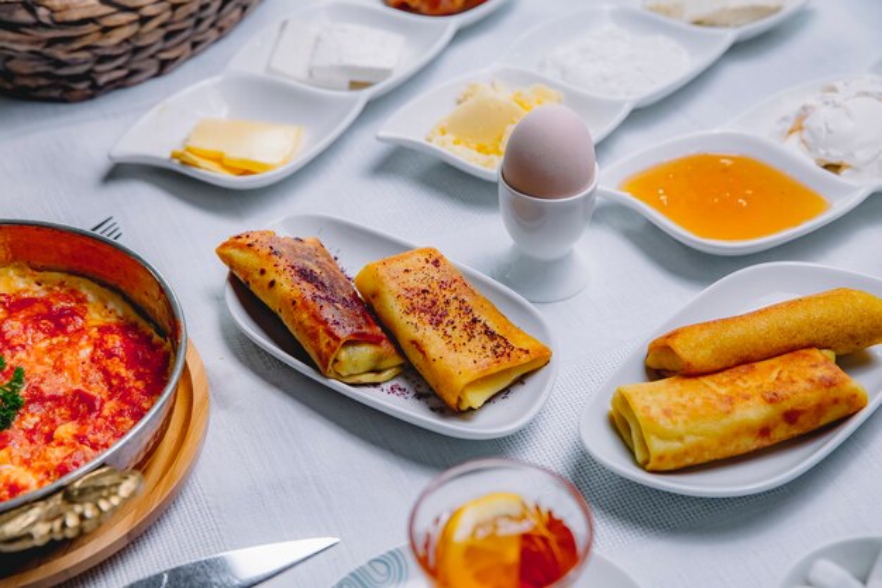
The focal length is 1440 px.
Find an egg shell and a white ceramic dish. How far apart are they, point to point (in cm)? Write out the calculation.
Egg shell: at (550, 154), depth ≈ 70.9 cm
White ceramic dish: at (406, 385), depth ≈ 69.9 cm
Difference in the image plane ≈ 13.3 cm
Depth difference = 70.9 - 69.9 = 1.0 cm
Total distance = √(difference in the image plane² + depth difference²) = √(13.3² + 1.0²) = 13.3 cm
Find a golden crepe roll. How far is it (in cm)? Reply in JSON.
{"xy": [731, 408], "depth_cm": 64.7}
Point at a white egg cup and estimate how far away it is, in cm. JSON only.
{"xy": [545, 241], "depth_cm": 74.2}
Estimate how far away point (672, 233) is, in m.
0.77
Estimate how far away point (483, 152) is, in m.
0.83
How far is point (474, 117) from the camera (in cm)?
84.1
